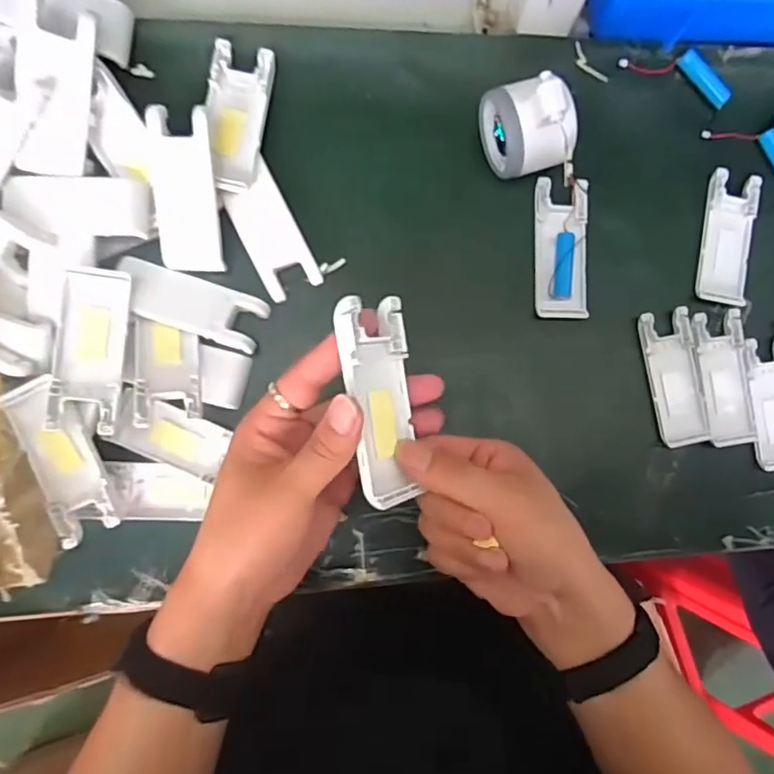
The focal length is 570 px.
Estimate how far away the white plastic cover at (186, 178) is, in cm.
37.4
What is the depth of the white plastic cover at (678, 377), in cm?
43.8
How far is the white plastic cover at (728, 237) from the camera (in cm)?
44.8
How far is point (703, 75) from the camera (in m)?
0.435
